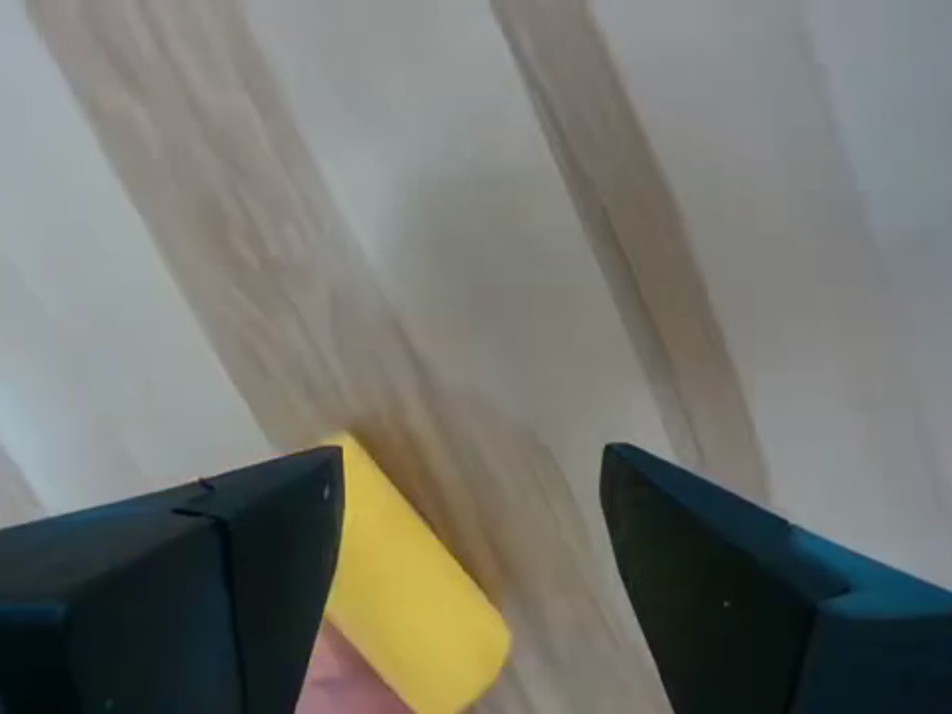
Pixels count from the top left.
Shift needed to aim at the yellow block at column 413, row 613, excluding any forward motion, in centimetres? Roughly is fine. left: 1cm, down: 3cm
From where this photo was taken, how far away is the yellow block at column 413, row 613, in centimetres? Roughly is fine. 13cm
